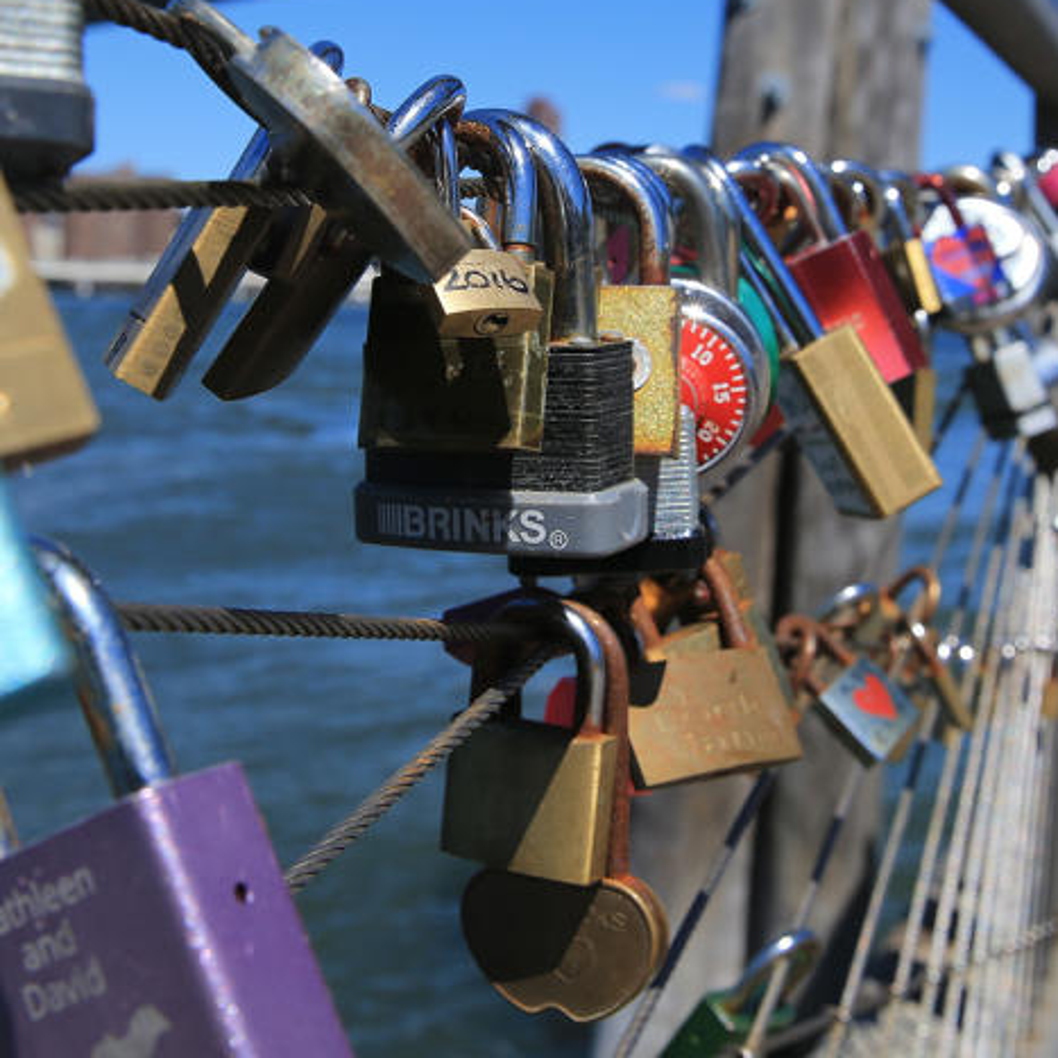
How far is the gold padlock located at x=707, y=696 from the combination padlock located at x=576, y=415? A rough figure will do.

9 cm

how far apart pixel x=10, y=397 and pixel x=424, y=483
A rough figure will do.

15 cm

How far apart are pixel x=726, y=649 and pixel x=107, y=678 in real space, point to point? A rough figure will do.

21 cm

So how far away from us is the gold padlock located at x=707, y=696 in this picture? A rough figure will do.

41 cm

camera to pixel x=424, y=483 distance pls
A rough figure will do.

36 cm

